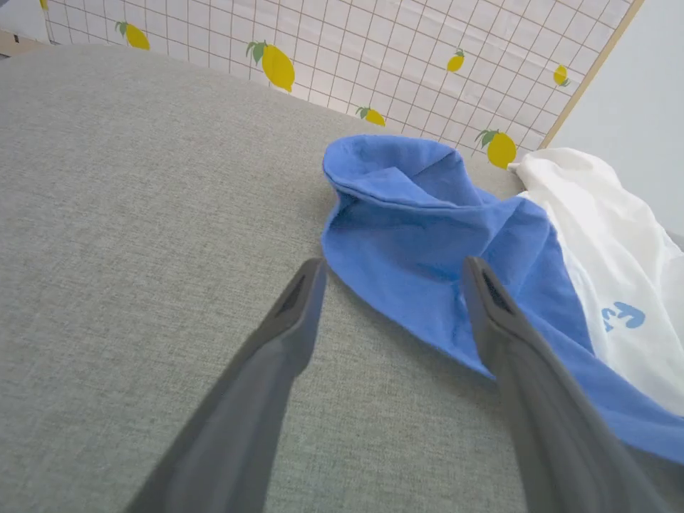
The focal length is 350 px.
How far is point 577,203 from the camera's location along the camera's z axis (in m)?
0.305

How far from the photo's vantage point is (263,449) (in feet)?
0.218

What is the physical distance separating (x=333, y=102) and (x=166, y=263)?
780 mm

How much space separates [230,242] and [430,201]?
0.113m

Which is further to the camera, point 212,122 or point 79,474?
point 212,122

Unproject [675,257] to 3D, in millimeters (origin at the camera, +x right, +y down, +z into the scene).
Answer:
(284, 2, 261)

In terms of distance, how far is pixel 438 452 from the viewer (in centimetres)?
14.6

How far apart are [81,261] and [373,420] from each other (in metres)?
0.154

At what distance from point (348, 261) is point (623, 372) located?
6.73 inches

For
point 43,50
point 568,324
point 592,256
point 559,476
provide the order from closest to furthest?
point 559,476 < point 568,324 < point 592,256 < point 43,50

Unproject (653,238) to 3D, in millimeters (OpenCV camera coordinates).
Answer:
(271, -15, 269)

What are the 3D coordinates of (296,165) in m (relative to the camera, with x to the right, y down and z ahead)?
(-0.034, -0.069, 0.264)

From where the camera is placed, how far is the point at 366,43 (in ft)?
2.479

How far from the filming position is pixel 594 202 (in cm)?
32.9

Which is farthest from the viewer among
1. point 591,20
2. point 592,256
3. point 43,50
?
point 591,20

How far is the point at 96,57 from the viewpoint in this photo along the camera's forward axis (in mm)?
335

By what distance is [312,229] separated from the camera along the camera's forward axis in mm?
219

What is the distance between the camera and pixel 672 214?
3.479ft

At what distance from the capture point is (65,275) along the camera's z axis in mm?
168

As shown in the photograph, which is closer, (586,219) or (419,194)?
(419,194)

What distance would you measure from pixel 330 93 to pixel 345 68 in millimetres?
71

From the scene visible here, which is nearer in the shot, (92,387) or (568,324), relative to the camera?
(92,387)

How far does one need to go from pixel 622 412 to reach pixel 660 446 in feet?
0.065
